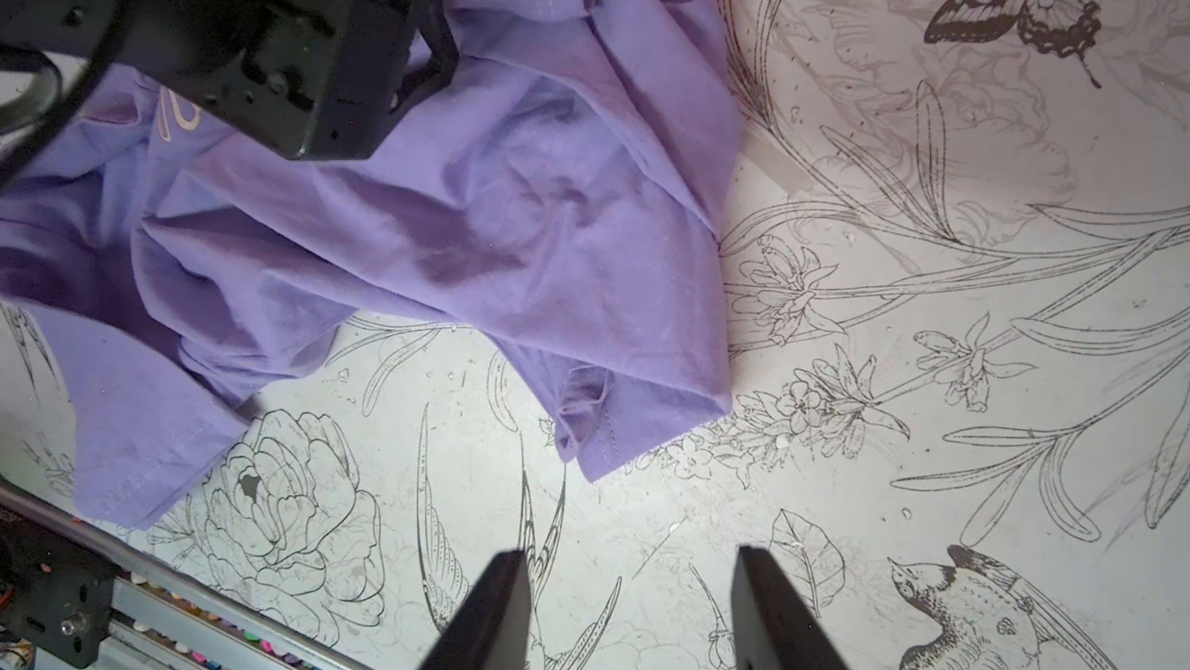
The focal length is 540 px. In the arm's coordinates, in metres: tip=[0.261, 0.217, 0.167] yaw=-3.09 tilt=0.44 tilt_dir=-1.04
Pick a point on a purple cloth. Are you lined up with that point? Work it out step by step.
Purple cloth: at (528, 216)
Spot straight below the gripper: (699, 386)
Error right in the image ≈ -0.078 m
Error up in the image ≈ 0.065 m
Image right, in the arm's axes = (cos(yaw), sin(yaw)) = (cos(-3.09), sin(-3.09)) = (-0.999, -0.052)
Image up, in the arm's axes = (-sin(yaw), cos(yaw)) = (0.052, -0.999)
Move = error right × image right + error up × image up = -0.078 × (-0.999, -0.052) + 0.065 × (0.052, -0.999) = (0.081, -0.061) m
New position = tip + move = (0.261, 0.217) + (0.081, -0.061) = (0.342, 0.156) m
Distance to move = √(0.081² + (-0.061)²) = 0.101 m
Lined up (within 0.02 m)? 0.101 ≥ 0.02, so no
